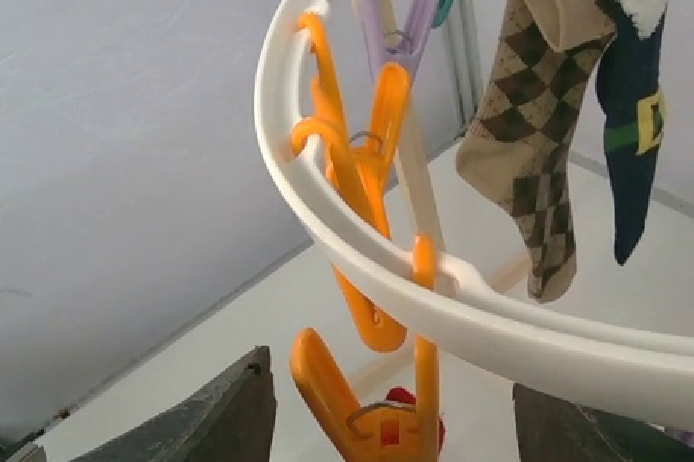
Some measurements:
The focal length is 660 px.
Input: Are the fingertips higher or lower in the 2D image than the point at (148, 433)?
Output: The fingertips are higher in the 2D image.
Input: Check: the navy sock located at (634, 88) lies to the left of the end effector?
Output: no
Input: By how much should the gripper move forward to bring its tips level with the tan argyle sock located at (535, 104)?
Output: 0.223 m or so.
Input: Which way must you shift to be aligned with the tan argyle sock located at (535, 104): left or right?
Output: The answer is right.
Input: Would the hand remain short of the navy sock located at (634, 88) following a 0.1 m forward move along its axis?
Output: yes
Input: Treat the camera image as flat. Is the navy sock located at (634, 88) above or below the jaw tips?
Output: The navy sock located at (634, 88) appears above the jaw tips in the camera image.
